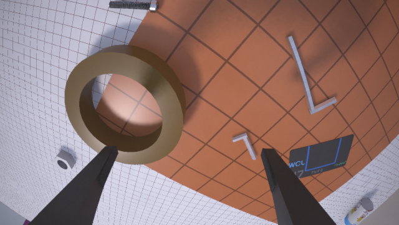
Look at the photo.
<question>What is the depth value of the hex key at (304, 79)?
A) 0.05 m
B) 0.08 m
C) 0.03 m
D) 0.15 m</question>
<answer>D</answer>
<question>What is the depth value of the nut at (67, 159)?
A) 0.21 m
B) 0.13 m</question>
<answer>A</answer>
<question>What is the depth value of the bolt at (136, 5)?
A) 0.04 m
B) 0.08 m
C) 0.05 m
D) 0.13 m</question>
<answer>D</answer>
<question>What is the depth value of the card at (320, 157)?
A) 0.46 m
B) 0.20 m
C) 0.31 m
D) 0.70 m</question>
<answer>B</answer>
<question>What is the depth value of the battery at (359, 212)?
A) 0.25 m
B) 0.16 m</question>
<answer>A</answer>
